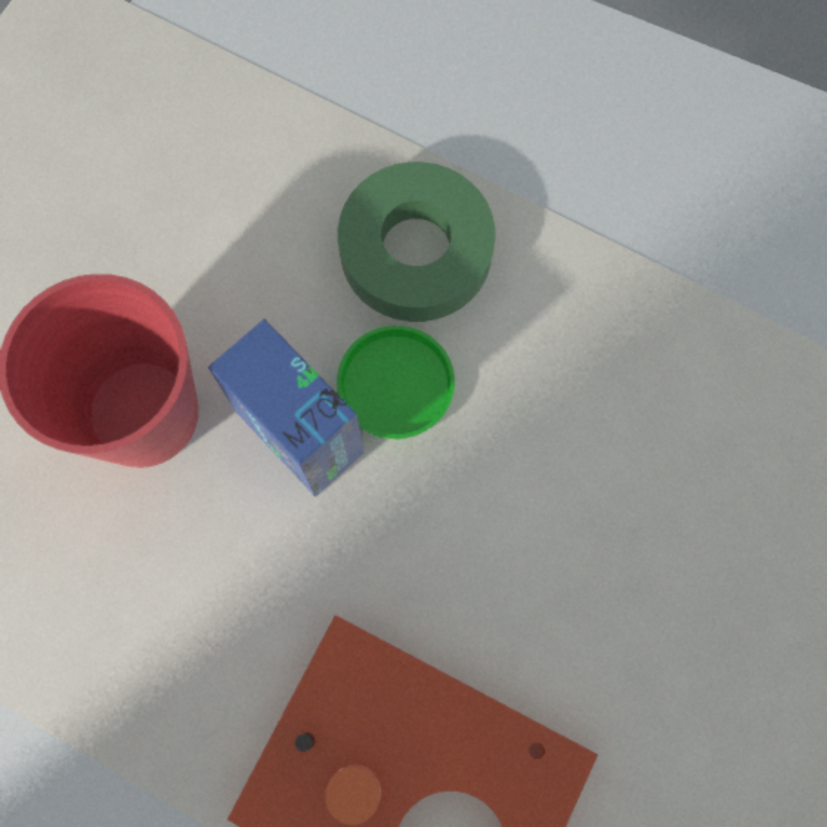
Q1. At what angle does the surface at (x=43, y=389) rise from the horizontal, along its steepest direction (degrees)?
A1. 82°

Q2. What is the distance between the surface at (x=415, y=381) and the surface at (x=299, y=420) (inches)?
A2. 3 inches

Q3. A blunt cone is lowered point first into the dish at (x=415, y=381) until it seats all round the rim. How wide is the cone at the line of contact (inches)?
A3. 2 inches

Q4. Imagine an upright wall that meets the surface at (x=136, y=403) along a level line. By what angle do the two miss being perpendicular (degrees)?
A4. 0°

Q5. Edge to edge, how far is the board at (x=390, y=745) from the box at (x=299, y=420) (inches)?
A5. 2 inches

